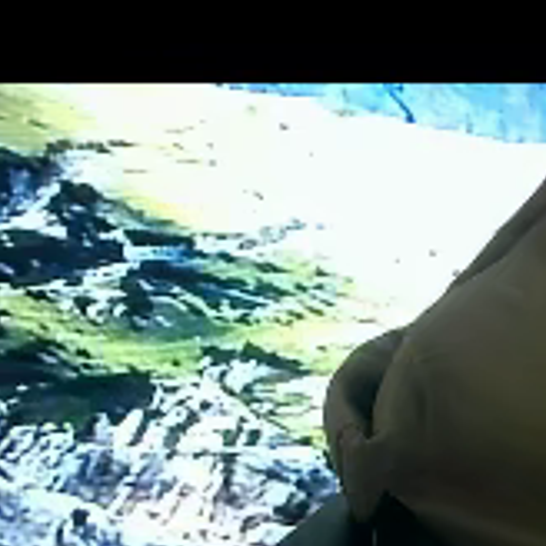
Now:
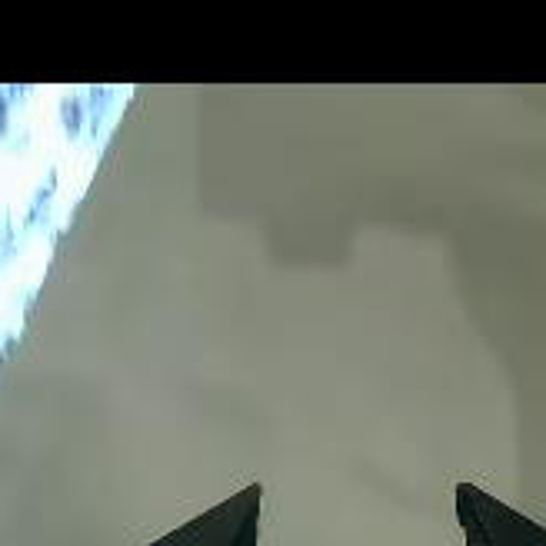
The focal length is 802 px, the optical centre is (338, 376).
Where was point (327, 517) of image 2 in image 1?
out of view
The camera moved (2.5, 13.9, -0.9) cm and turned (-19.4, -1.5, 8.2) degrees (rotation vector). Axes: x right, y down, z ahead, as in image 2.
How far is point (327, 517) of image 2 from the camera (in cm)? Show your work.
Same point in image 1: out of view, so can't triangulate
Depth by eye: about 28.1 cm
